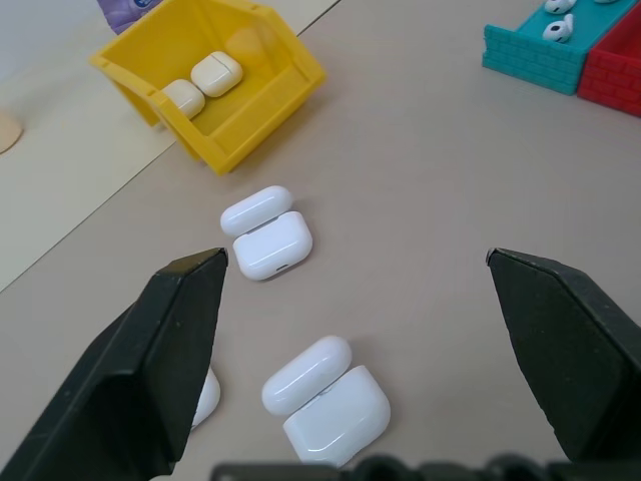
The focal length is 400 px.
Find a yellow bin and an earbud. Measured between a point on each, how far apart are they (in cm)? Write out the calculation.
Yellow bin: pixel (236, 114), depth ≈ 27.8 cm
Earbud: pixel (559, 30), depth ≈ 27.0 cm
Gap in the image plane ≈ 23.3 cm
Depth gap = 27.8 - 27.0 = 0.8 cm
Total distance = √(gap in the image plane² + depth gap²) = √(23.3² + 0.8²) = 23.3 cm
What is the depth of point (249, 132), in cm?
28.0
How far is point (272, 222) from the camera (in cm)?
24.4
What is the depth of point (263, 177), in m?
0.297
